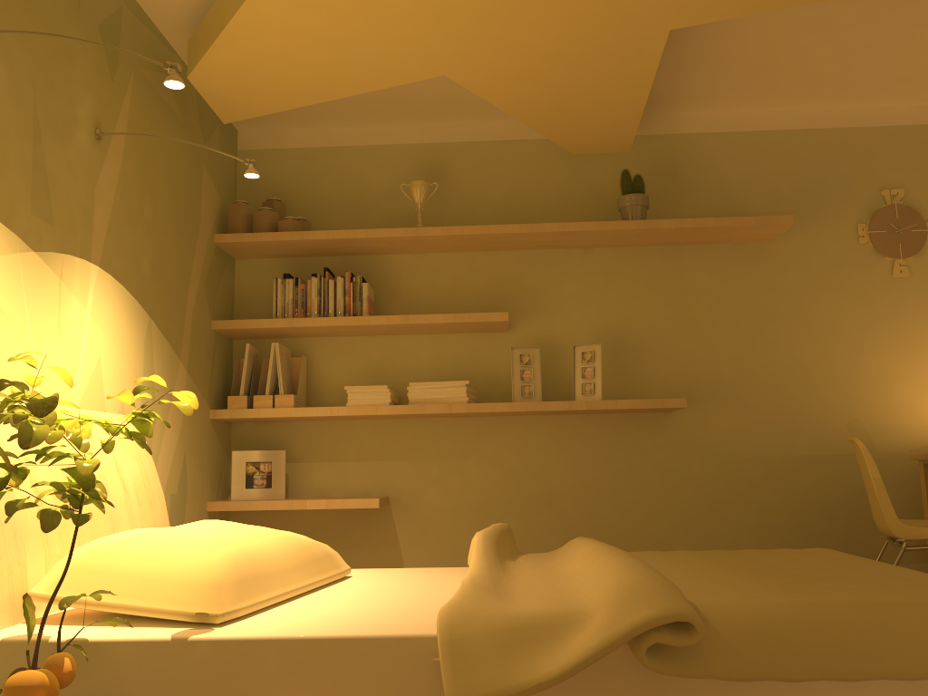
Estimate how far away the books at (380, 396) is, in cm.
367.3
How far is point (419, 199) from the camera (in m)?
3.759
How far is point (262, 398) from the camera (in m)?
3.655
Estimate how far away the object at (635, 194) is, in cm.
372.7
